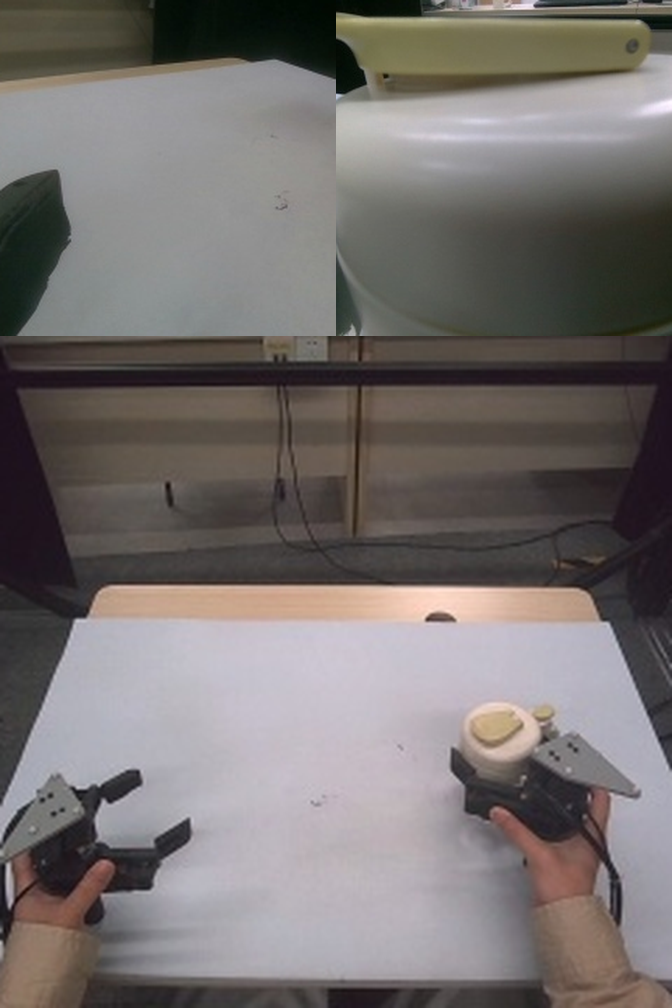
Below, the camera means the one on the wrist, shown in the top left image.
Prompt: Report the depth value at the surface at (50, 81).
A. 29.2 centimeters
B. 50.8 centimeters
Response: B

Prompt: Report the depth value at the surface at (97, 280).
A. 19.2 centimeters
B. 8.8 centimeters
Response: A

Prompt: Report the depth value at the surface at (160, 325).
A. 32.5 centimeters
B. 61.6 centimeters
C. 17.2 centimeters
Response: C

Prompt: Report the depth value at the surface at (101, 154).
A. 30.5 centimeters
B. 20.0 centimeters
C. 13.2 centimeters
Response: A

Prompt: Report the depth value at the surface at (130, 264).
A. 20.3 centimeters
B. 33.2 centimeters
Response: A

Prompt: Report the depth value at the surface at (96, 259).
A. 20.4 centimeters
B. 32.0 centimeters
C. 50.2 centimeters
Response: A

